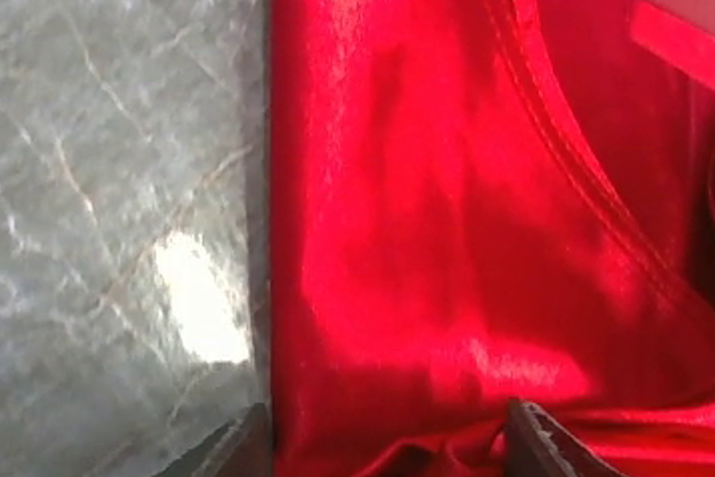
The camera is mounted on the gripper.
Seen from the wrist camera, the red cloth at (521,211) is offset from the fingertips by 0.031 m right.
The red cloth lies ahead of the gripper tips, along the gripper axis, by 0.054 m.
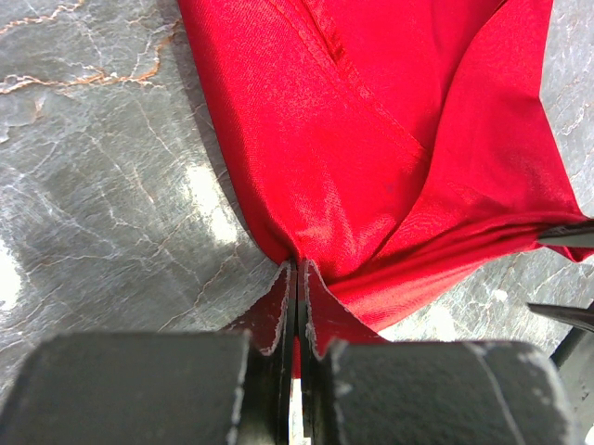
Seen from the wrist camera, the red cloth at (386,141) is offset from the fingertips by 0.043 m right.
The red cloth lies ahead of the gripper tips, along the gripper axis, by 0.064 m.
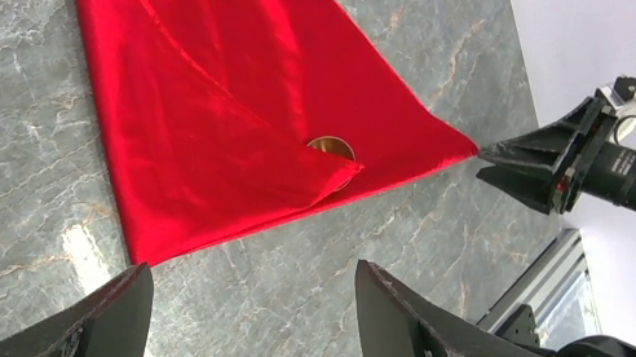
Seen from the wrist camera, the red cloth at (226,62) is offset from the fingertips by 0.023 m left.
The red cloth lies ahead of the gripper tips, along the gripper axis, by 0.265 m.
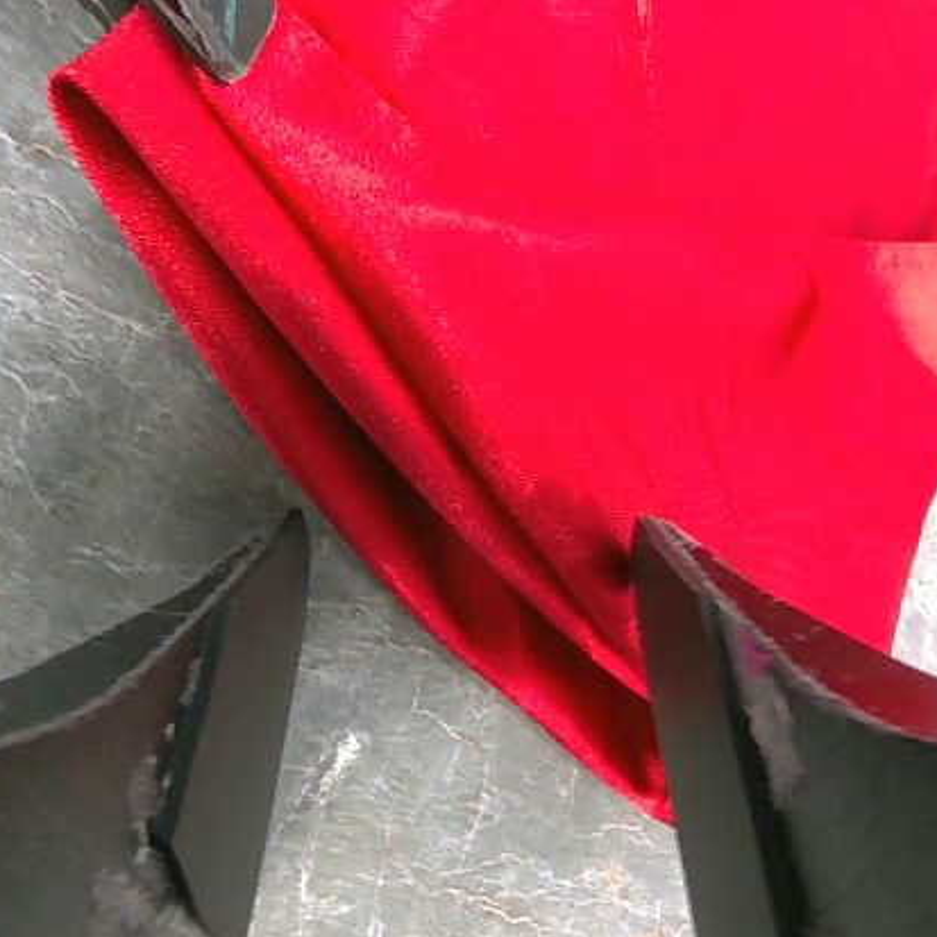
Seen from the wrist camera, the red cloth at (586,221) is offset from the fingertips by 0.025 m right.
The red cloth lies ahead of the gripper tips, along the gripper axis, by 0.072 m.
